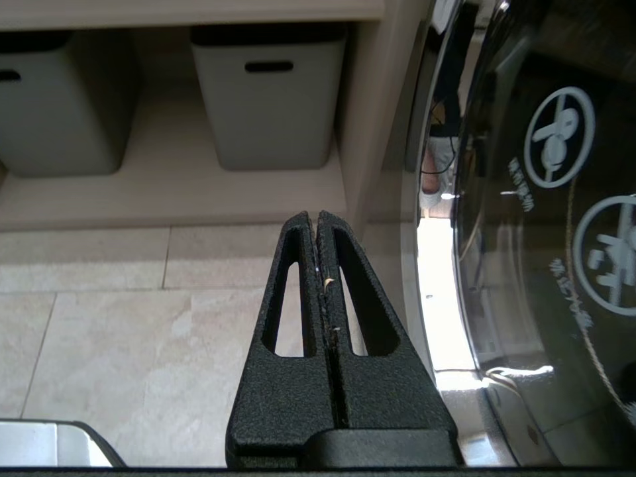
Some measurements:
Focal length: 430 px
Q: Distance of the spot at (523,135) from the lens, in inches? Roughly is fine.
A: It's 11 inches away.
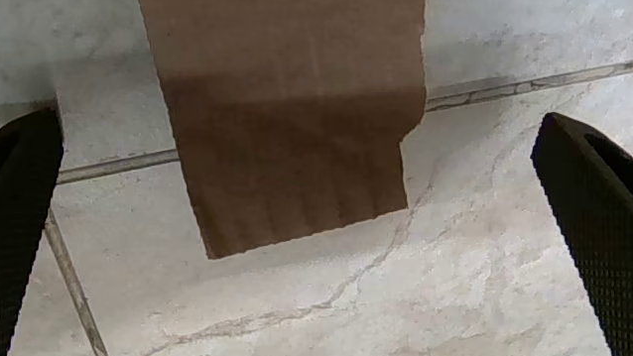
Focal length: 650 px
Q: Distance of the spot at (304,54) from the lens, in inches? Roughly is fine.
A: It's 5 inches away.
